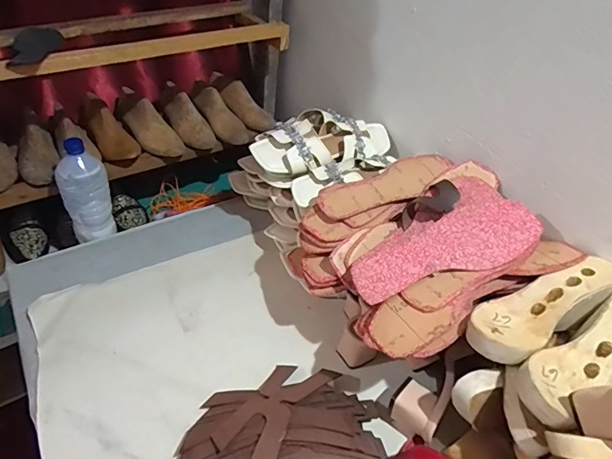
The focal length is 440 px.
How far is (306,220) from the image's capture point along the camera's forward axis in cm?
65.8

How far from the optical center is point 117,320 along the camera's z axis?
70.4 centimetres

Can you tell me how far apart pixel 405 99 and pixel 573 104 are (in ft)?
0.97

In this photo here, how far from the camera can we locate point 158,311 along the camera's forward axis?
720 millimetres

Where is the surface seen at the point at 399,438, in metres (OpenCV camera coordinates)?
(0.126, 0.282, 0.608)

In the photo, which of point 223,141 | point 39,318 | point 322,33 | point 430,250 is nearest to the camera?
point 430,250

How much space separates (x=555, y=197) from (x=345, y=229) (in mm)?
300

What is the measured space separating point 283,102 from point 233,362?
0.82 m

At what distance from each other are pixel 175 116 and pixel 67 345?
0.56 metres

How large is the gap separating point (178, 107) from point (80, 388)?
0.64 meters

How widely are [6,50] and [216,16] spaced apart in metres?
0.44

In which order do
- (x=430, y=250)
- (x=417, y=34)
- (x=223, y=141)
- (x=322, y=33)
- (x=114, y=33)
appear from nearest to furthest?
(x=430, y=250) < (x=417, y=34) < (x=114, y=33) < (x=223, y=141) < (x=322, y=33)

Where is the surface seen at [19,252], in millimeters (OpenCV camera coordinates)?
(-620, 50, 933)

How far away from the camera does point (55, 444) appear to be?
56.1cm

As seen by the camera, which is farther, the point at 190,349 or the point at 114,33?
the point at 114,33

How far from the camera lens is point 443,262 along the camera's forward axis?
590mm

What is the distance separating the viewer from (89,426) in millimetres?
585

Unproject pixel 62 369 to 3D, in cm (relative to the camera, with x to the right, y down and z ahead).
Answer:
(-35.2, 20.2, 63.0)

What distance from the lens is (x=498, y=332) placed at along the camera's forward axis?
53.2 centimetres

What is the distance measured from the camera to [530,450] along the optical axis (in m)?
0.48

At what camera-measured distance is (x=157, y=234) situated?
855mm

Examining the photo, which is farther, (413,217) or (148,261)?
(148,261)
